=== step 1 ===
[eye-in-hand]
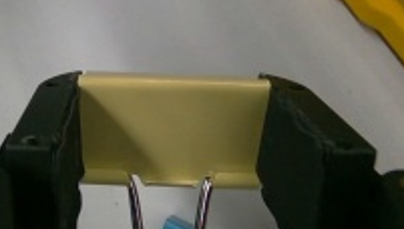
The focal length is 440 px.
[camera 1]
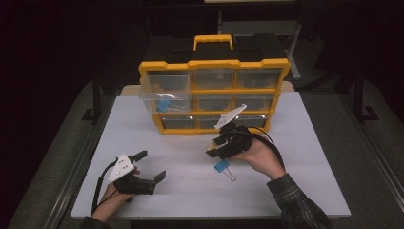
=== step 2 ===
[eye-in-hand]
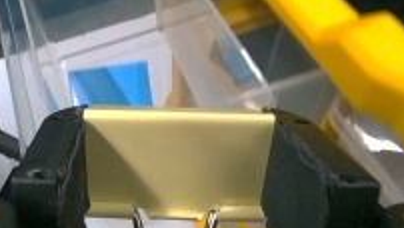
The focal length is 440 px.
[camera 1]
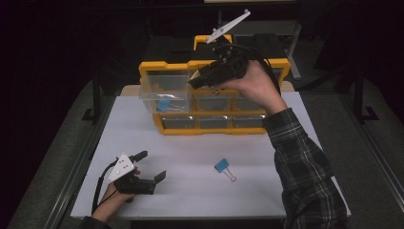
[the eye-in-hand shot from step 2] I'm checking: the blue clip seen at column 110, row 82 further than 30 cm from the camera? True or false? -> false
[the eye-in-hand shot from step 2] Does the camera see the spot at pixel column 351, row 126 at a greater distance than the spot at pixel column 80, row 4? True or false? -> false
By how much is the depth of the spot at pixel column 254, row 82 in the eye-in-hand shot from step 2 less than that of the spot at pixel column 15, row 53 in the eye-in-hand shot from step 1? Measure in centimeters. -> 7.9 cm
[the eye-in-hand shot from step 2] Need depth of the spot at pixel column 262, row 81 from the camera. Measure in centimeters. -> 14.7 cm
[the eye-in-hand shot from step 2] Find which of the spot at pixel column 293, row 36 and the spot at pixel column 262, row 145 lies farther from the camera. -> the spot at pixel column 293, row 36
